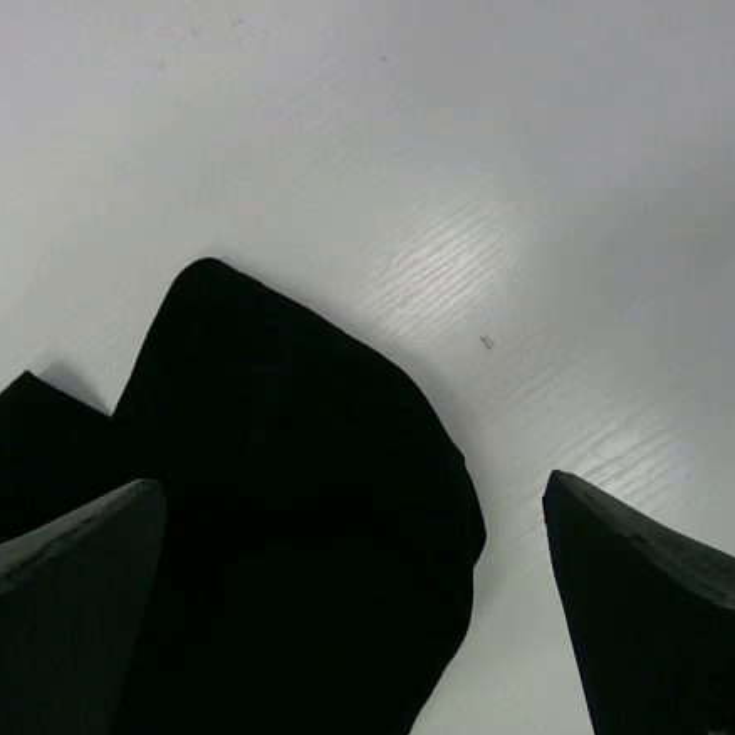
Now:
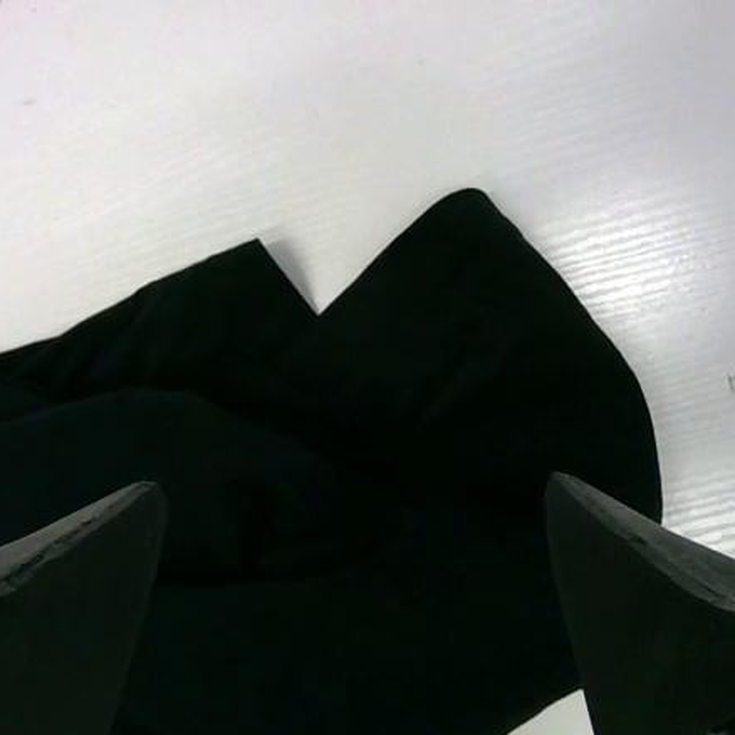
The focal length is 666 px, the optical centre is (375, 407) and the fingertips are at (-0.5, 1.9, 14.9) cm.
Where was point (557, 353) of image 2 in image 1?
[327, 375]
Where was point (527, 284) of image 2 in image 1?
[282, 324]
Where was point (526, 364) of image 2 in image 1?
[304, 395]
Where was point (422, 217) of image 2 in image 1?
[167, 298]
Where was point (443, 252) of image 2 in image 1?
[199, 322]
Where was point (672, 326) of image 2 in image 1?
[419, 314]
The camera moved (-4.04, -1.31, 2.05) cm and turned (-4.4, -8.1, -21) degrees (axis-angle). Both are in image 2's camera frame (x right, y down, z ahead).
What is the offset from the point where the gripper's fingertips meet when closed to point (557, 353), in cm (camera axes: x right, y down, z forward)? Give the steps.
Match in image 1: (327, 375)
Lens distortion: small
Without the rotation = (327, 375) rotated by (4.4, 8.1, 21) degrees = (443, 326)
Disparity in x = 443 - 557 = -114 px
Pixels from centre = 443 - 375 = 68 px
Depth = (focal length * move right - pixels from centre * move ahead) / disparity = (666 * (-4.04) - 68 * 2.05) / (-114) = (-2690.64 - 139.4) / (-114) = -2830.04 / (-114) = 24.8 cm
Right of the camera = (x - centre x) * depth / focal length = (557 - 375) * 24.8 / 666 = 6.8 cm
Down from the camera = (y - centre y) * depth / focal length = (353 - 407) * 24.8 / 666 = -2.0 cm
From the fingertips = (right, down, depth) - fingertips = (6.8, -2.0, 24.8) - (-0.5, 1.9, 14.9) = (7.3, -3.9, 9.9) cm
Between the fingers? no
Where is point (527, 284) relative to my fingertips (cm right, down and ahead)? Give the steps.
Match in image 1: (282, 324)
Lens distortion: small
Without the rotation = (282, 324) rotated by (4.4, 8.1, 21) degrees = (420, 262)
Disparity in x = 420 - 527 = -107 px
Pixels from centre = 420 - 375 = 45 px
Depth = (focal length * move right - pixels from centre * move ahead) / disparity = (666 * (-4.04) - 45 * 2.05) / (-107) = (-2690.64 - 92.25) / (-107) = -2782.89 / (-107) = 26.0 cm
Right of the camera = (x - centre x) * depth / focal length = (527 - 375) * 26.0 / 666 = 5.9 cm
Down from the camera = (y - centre y) * depth / focal length = (284 - 407) * 26.0 / 666 = -4.8 cm
From the fingertips = (right, down, depth) - fingertips = (5.9, -4.8, 26.0) - (-0.5, 1.9, 14.9) = (6.4, -6.7, 11.1) cm
Between the fingers? no
